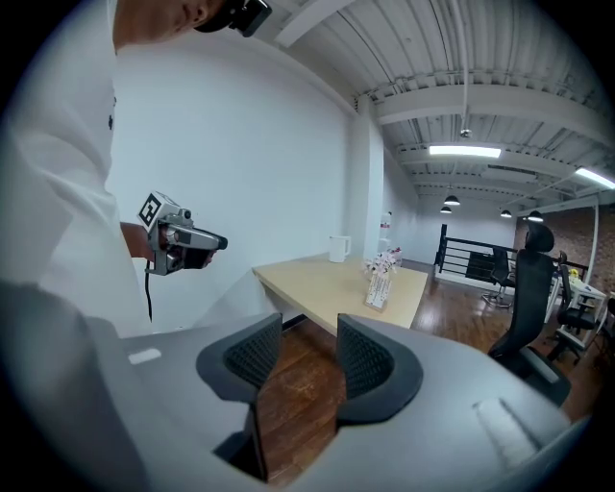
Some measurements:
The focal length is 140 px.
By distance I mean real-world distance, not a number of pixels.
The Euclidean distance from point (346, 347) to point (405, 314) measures 64.0 cm.
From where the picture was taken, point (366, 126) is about 150.8 cm away.
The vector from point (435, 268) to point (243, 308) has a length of 445.5 cm.
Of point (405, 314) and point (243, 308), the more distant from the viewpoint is point (243, 308).
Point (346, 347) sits 8.6 cm from the camera.
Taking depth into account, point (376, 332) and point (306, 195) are 133.3 cm apart.
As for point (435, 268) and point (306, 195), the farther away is point (435, 268).
